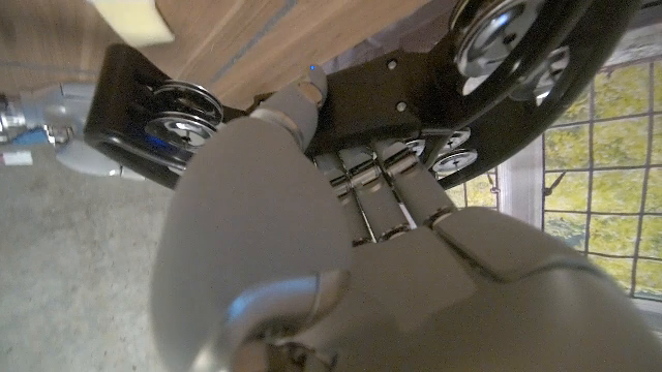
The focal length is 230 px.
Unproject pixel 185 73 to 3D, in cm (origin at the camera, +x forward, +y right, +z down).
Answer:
(54.0, -32.8, -25.5)

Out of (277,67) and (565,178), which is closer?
(565,178)

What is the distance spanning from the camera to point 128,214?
69.6 cm

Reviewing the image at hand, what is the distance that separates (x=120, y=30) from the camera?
0.351m

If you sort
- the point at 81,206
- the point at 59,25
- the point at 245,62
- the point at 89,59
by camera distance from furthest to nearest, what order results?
the point at 81,206, the point at 245,62, the point at 89,59, the point at 59,25

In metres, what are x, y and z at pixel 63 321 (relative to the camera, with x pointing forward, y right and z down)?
(0.591, -0.673, 0.307)

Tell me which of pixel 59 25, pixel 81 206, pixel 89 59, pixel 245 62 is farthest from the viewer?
pixel 81 206

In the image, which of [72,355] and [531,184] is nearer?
[531,184]

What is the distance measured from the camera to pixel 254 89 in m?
0.719

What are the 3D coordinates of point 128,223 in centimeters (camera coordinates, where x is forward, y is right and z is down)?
(69.5, -59.5, 8.9)

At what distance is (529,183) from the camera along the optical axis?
0.413 metres

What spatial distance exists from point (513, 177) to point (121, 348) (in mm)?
1056

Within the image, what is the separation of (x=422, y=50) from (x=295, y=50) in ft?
0.944

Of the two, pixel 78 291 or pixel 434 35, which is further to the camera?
pixel 78 291

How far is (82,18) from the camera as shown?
328 mm

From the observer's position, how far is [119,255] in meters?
0.674

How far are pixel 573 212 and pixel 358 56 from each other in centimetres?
54.9

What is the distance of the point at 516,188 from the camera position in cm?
42.7

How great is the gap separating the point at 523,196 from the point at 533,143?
0.090 meters

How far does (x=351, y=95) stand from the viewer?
0.120 m

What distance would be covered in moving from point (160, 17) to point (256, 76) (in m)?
0.287

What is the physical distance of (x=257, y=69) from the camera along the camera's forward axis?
0.601 m

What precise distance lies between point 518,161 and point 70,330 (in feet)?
3.591
